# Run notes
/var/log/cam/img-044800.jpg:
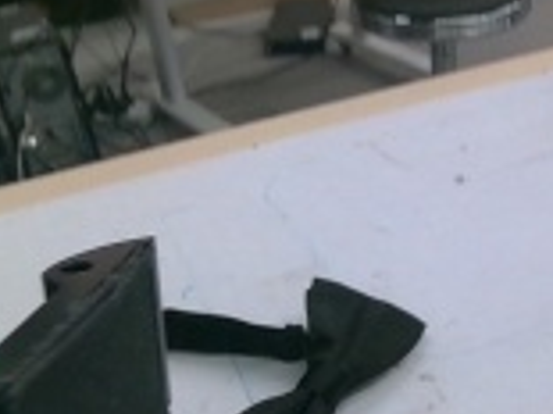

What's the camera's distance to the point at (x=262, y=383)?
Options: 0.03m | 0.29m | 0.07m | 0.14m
0.29m
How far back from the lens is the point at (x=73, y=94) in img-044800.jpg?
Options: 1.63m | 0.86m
1.63m
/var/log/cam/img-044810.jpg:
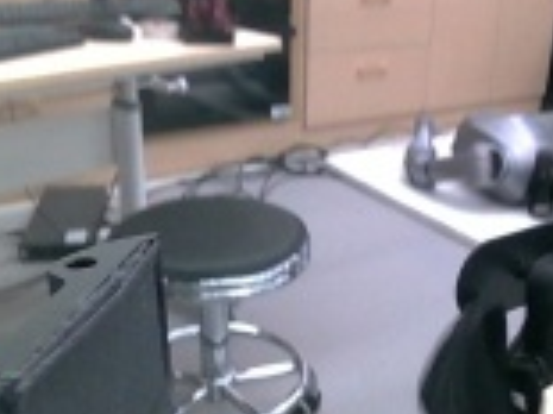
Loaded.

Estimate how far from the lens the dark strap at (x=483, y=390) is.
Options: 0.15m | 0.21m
0.21m
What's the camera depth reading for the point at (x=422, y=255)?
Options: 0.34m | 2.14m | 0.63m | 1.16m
2.14m
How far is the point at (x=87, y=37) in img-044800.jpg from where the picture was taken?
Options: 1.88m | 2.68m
2.68m
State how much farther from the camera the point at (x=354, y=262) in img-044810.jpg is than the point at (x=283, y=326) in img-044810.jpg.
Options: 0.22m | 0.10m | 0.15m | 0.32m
0.32m
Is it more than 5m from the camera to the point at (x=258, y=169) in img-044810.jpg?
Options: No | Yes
No
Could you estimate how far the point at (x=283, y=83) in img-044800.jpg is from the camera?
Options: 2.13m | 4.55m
2.13m
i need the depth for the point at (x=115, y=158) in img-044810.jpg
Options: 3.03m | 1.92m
1.92m
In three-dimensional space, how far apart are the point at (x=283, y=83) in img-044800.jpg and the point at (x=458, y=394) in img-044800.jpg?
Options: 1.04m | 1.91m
1.91m
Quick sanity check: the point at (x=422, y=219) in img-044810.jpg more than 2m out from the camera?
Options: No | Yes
Yes
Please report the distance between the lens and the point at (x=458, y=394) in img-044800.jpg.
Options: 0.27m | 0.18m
0.27m
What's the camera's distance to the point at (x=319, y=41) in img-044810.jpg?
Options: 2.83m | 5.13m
2.83m
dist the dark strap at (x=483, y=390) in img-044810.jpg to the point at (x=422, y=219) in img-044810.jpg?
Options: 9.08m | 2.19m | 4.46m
2.19m
